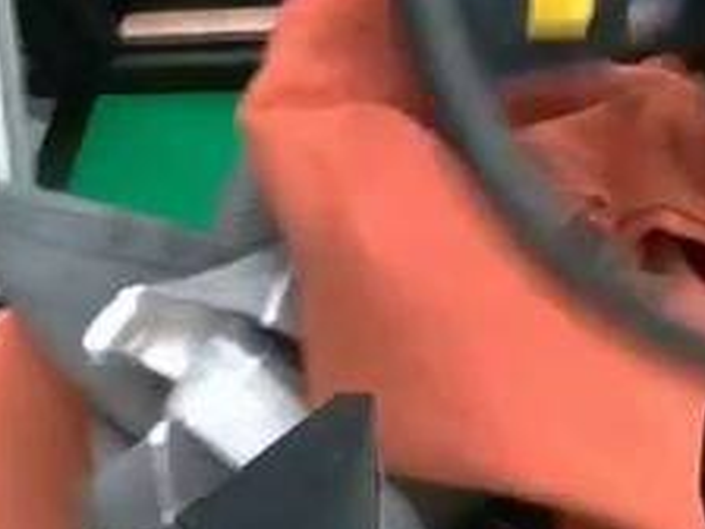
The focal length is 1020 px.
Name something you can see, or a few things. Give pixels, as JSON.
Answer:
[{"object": "rust-orange towel", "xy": [511, 291]}]

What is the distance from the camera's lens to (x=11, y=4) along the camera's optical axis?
16.48 inches

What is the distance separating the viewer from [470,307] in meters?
0.183

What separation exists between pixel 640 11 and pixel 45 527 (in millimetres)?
186

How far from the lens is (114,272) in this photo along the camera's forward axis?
25.2 cm

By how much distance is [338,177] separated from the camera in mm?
200

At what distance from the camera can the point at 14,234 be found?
0.842 feet

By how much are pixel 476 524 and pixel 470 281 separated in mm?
69

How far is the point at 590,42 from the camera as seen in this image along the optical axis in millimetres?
198

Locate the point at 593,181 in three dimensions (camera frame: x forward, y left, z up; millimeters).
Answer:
(229, -55, 19)

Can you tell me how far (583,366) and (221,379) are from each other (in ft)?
0.261

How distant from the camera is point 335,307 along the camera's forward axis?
7.69 inches

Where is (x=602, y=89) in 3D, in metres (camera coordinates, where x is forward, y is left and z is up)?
(0.234, -0.059, 0.041)

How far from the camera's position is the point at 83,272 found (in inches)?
9.98
